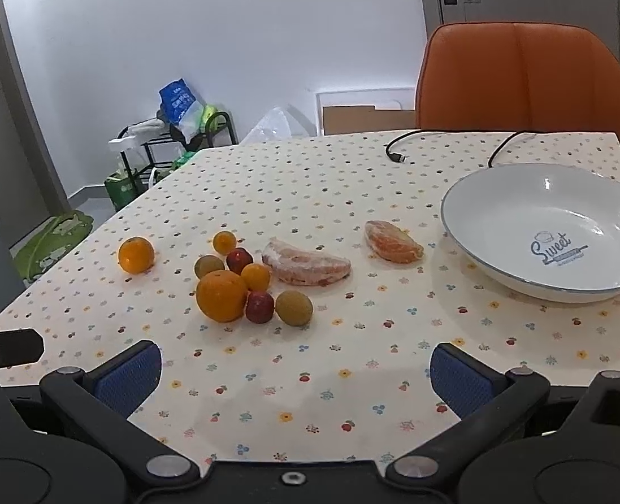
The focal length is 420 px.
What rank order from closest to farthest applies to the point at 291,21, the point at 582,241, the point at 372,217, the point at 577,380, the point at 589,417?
the point at 589,417, the point at 577,380, the point at 582,241, the point at 372,217, the point at 291,21

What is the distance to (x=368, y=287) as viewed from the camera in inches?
13.20

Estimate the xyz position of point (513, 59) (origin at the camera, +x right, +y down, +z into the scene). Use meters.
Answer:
(0.383, -0.355, 0.664)

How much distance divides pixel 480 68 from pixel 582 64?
0.710 ft

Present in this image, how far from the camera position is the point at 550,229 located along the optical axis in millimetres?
347

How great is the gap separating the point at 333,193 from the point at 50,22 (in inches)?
103.62

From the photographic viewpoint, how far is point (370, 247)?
384 mm

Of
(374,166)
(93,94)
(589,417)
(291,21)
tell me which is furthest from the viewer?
(93,94)

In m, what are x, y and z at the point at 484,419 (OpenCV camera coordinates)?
(0.033, 0.032, 0.070)

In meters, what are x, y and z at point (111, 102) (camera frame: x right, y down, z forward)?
(-1.181, -0.891, 2.210)

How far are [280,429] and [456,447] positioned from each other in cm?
19.4

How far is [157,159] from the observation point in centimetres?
232.9

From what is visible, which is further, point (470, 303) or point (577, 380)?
point (470, 303)

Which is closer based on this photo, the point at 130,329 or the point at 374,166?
the point at 130,329

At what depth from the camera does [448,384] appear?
0.381ft

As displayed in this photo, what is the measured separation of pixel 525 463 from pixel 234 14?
2.048 metres

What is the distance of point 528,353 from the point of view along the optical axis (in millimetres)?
248

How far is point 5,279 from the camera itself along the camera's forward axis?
1.380 metres

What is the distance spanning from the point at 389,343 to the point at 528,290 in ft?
0.342

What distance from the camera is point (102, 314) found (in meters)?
0.365

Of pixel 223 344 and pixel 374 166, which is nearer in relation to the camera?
pixel 223 344

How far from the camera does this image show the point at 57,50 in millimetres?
2103

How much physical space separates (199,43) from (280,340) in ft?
6.438
